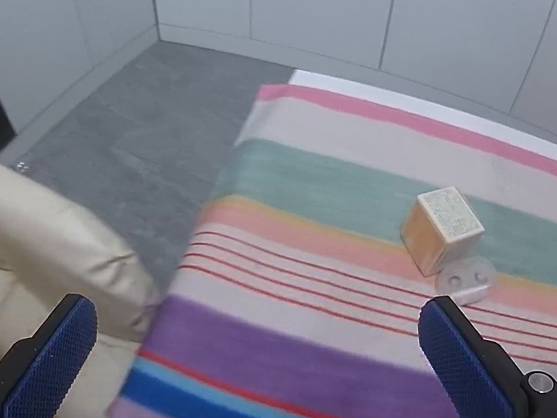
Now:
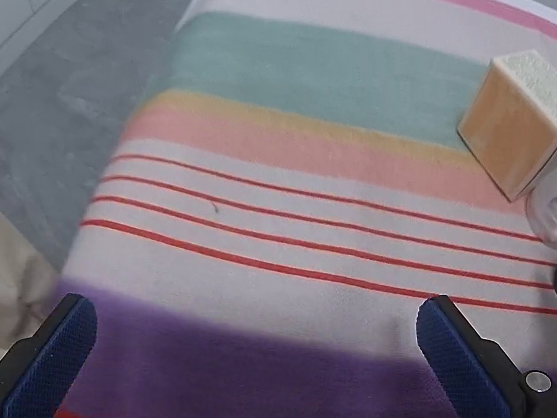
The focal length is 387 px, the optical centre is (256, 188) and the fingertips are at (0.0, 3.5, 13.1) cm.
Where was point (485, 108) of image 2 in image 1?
[413, 223]
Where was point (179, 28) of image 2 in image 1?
[238, 144]
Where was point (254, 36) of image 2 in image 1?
[287, 161]
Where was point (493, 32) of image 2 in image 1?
[452, 159]
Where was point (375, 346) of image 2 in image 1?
[336, 343]
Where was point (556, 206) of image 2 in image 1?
[452, 281]
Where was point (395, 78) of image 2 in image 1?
[370, 197]
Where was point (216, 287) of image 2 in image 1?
[254, 305]
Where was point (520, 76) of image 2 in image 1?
[432, 206]
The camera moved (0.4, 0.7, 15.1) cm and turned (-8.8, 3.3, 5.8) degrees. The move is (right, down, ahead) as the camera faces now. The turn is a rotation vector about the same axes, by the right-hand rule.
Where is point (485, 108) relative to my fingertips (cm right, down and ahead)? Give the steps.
Same point in image 1: (413, 223)
Lens distortion: too large to triangulate
Depth: about 16.0 cm
Right of the camera: about 11.1 cm
Down from the camera: about -3.9 cm
From the fingertips = (right, down, depth) - fingertips = (11.1, -3.9, 16.0) - (0.0, 3.5, 13.1) = (11.1, -7.4, 2.9) cm
Between the fingers? no
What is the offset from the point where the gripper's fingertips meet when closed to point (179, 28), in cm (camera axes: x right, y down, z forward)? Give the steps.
Same point in image 1: (238, 144)
Lens distortion: too large to triangulate
Depth: about 25.9 cm
Right of the camera: about -5.5 cm
Down from the camera: about -11.6 cm
From the fingertips = (right, down, depth) - fingertips = (-5.5, -11.6, 25.9) - (0.0, 3.5, 13.1) = (-5.5, -15.1, 12.8) cm
Between the fingers? no
